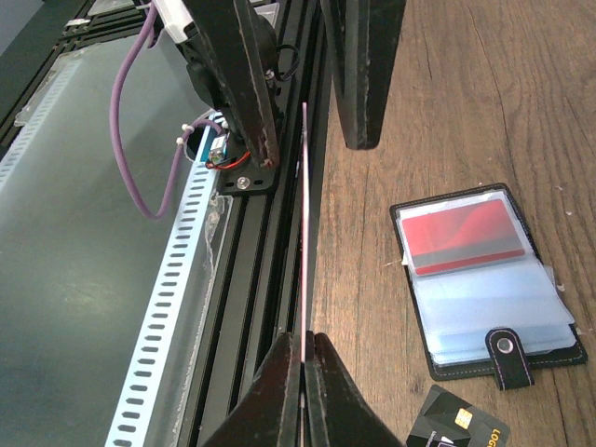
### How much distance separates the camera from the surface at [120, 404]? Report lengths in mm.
326 mm

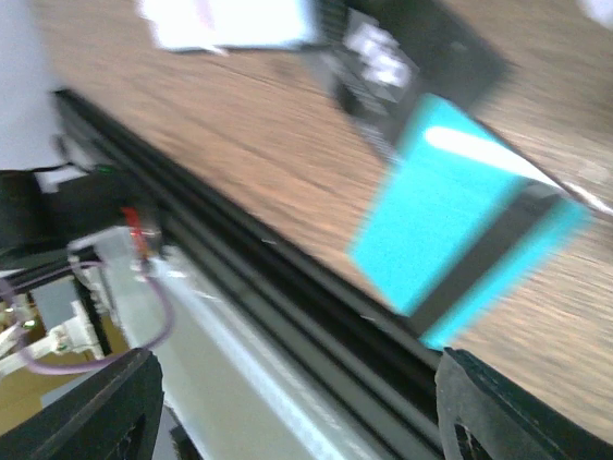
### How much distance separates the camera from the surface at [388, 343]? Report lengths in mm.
206 mm

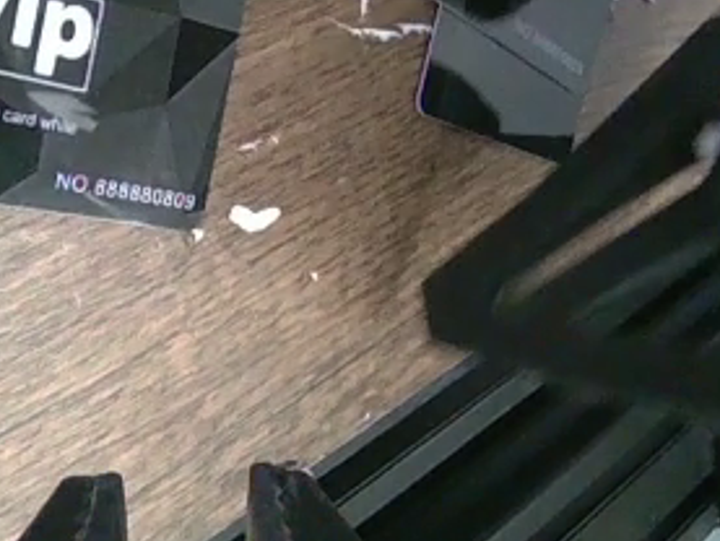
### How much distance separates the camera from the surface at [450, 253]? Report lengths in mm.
224 mm

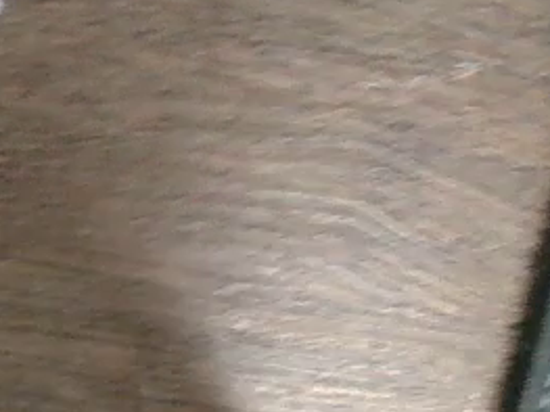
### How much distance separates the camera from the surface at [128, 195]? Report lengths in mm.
79 mm

